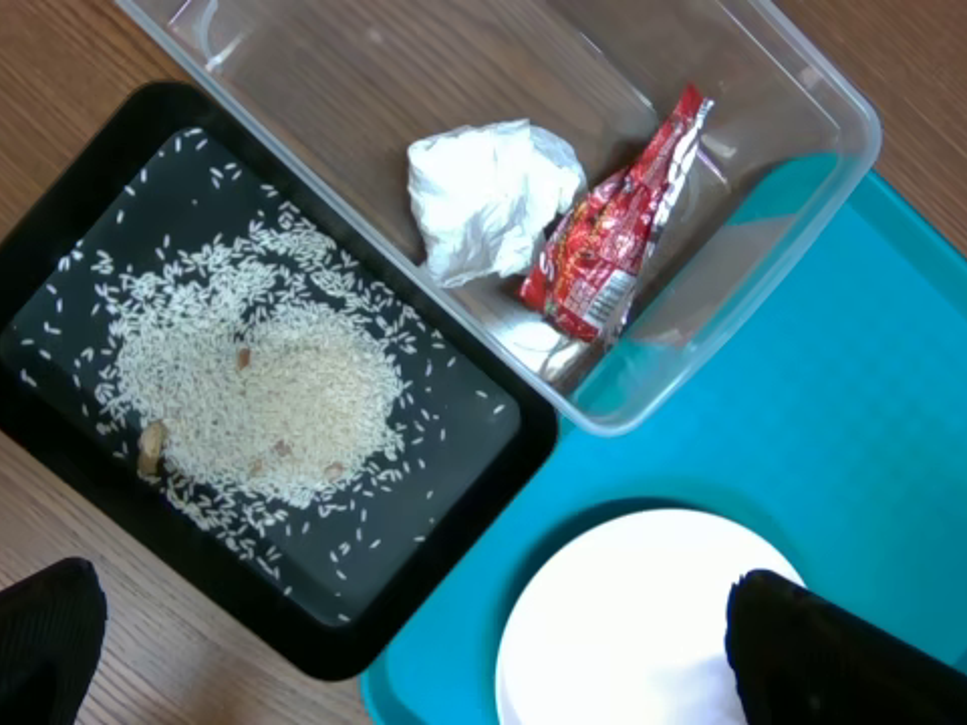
Question: Gripper needs to face the black tray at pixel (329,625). What's the shift across and up/down?
Answer: 5 cm to the left, then 22 cm down

Question: Is the gripper's aim off the red wrapper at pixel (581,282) by no more than 4.7 cm? Return a boolean.
Answer: False

Question: how far forward must the claw go to be level with the red wrapper
Answer: 25 cm

